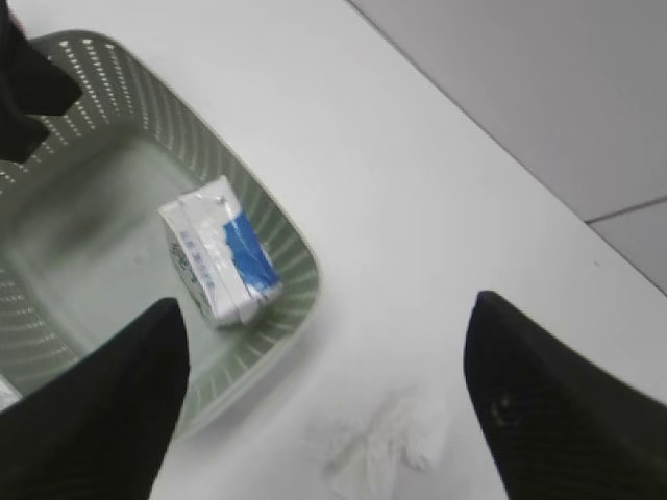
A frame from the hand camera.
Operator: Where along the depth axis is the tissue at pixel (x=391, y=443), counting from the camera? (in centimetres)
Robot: around 36.5 cm
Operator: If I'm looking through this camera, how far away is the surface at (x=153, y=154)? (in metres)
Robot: around 0.381 m
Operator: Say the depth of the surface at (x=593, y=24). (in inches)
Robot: around 11.9 in
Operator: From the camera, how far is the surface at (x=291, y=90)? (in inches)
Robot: around 16.2 in
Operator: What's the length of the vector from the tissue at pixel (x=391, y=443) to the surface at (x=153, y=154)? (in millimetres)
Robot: around 271 mm
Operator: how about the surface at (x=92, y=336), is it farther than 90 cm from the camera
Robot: no
